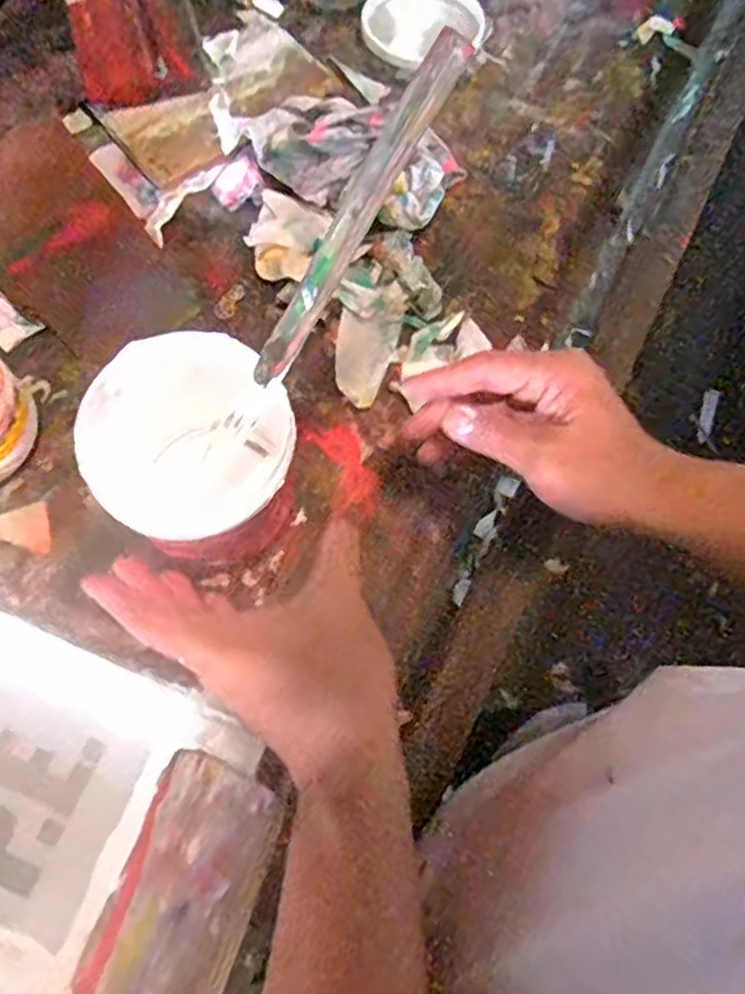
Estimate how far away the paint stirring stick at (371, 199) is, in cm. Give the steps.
Endpoints: (459, 34), (256, 382)
True size: about 19.5 cm
Size in the image = sqrt((459 - 256)^2 + (382 - 34)^2) = 403 px
Focal length: about 740 px
Depth = focal length * true size / size in the image = 740 * 19.5 / 403 = 35.8 cm
